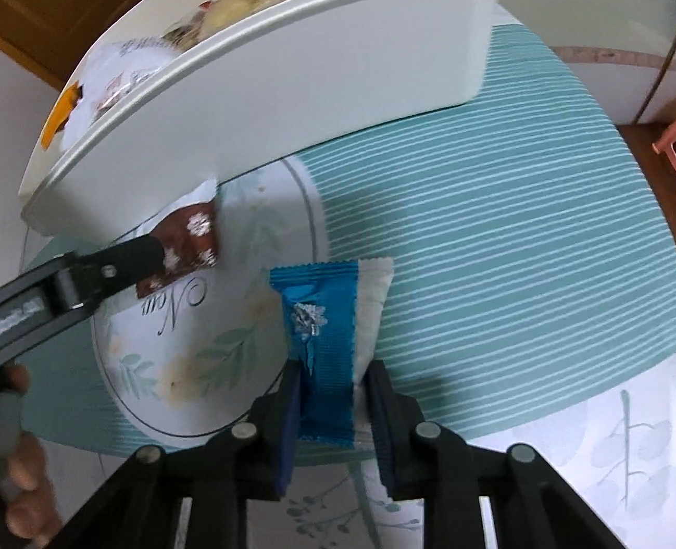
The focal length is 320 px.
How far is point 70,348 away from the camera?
0.691 feet

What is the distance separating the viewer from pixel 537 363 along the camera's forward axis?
0.114 m

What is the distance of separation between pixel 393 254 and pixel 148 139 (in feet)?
0.463

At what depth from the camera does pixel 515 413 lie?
0.365 ft

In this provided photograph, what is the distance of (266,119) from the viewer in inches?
5.92

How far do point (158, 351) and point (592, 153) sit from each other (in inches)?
11.15

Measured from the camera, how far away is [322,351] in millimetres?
108

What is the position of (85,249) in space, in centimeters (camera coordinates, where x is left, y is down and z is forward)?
(22.3, -2.5, 21.6)

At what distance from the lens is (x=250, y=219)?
0.569 feet

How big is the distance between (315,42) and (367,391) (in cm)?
14.1

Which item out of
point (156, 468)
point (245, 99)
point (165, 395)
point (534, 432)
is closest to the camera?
point (156, 468)

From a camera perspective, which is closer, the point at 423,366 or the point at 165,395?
the point at 423,366

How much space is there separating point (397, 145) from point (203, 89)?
0.336ft

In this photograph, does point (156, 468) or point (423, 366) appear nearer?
point (156, 468)

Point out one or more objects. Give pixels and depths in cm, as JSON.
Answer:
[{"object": "brown packet", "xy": [187, 246], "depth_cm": 17.0}, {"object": "white floral circle", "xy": [187, 345], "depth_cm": 16.7}, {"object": "bin", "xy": [281, 85], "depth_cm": 13.0}, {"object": "teal striped cloth", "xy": [489, 241], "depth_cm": 13.3}]

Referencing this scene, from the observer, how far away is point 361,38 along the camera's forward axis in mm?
110

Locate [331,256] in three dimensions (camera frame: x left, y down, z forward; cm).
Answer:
(0.3, -0.9, 15.3)

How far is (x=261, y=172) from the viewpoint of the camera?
0.590ft
